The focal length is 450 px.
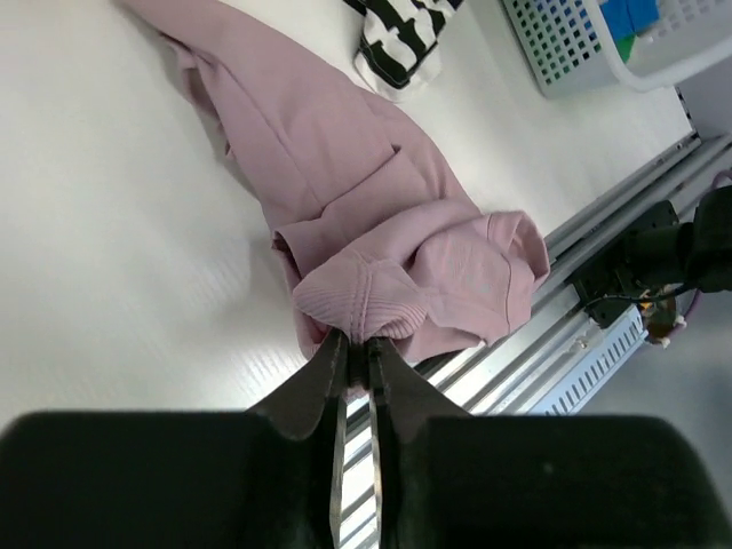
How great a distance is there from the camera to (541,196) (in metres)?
0.46

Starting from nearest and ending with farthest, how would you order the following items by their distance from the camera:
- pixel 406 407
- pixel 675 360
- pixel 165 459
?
1. pixel 165 459
2. pixel 406 407
3. pixel 675 360

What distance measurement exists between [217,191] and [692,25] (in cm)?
56.9

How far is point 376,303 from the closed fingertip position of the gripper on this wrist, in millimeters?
12

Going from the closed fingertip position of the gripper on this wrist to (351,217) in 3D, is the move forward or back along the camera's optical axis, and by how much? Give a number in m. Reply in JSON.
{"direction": "forward", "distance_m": 0.180}

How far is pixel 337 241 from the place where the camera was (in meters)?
0.32

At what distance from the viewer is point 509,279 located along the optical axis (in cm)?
33.6

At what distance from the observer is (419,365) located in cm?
10.4

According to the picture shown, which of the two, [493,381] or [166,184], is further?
[493,381]

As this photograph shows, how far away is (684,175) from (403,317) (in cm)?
61.2

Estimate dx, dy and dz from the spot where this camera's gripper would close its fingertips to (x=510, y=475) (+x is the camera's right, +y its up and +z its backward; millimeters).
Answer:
(13, 4, 114)

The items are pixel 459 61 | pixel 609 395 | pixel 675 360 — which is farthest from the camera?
pixel 675 360

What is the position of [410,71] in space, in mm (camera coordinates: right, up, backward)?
(37, 182, -389)

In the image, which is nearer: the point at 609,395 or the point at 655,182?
the point at 609,395

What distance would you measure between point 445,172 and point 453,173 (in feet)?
0.04

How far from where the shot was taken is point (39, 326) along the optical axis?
10.52 inches

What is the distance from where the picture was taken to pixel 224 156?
1.070 feet

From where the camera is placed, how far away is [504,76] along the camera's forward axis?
1.506ft

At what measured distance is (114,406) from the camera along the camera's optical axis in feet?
0.92

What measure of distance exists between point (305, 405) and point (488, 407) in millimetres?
354

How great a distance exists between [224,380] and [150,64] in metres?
0.23

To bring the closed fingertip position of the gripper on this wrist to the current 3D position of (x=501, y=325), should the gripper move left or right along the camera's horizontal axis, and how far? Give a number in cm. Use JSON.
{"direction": "right", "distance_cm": 10.1}

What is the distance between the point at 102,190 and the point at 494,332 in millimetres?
286

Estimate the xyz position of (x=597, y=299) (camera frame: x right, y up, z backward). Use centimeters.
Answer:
(23.9, -2.1, -46.2)

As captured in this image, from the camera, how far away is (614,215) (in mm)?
509

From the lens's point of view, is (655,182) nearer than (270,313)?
No

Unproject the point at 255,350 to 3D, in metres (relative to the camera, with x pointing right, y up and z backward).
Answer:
(-0.081, -0.052, -0.321)
